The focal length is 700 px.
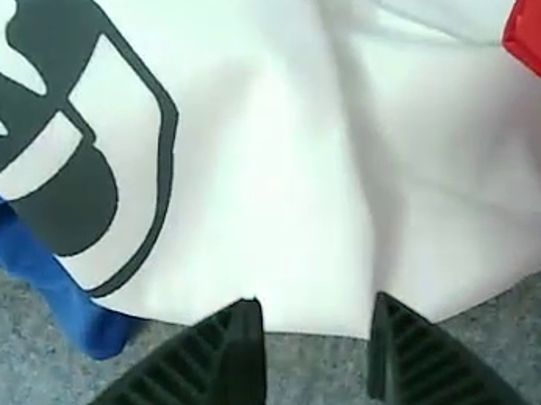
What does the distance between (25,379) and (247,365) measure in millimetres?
162

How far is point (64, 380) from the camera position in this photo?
254mm

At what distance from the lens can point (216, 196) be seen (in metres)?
0.19

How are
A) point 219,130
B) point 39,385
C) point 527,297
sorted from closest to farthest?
point 219,130
point 527,297
point 39,385

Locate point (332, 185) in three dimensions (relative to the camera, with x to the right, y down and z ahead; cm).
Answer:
(1.6, -0.4, 18.3)

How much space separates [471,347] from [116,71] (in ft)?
0.46

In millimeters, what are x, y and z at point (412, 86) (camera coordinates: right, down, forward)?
(40, -32, 196)

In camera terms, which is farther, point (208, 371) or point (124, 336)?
point (124, 336)

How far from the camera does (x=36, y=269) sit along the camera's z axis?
0.22 m

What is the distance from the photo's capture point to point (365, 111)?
193 mm

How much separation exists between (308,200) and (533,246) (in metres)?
0.07

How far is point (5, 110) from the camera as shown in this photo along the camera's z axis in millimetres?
166

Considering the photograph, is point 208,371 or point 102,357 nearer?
point 208,371

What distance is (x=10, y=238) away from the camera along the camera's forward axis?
22.3cm

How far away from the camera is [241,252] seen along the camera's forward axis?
191 mm

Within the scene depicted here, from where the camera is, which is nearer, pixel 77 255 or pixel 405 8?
pixel 77 255

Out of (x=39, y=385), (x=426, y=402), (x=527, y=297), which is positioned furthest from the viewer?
(x=39, y=385)

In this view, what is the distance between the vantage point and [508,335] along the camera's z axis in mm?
225

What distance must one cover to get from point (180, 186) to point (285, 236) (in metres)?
0.03

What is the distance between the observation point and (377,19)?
0.664 feet

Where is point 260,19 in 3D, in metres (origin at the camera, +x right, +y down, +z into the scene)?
(-0.002, -0.045, 0.176)

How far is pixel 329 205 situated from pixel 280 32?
4.6 cm

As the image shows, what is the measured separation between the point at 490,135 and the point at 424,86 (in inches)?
0.95
